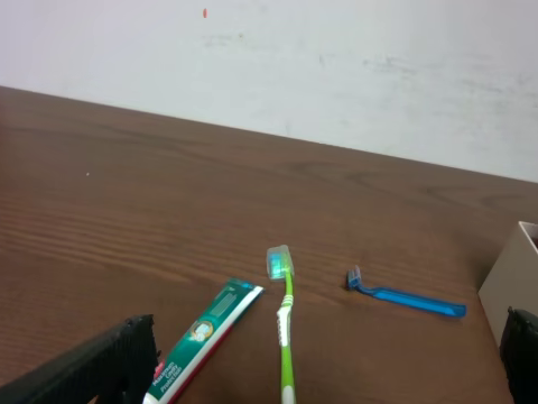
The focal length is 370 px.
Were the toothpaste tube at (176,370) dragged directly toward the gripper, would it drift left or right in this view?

right

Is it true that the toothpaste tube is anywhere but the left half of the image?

no

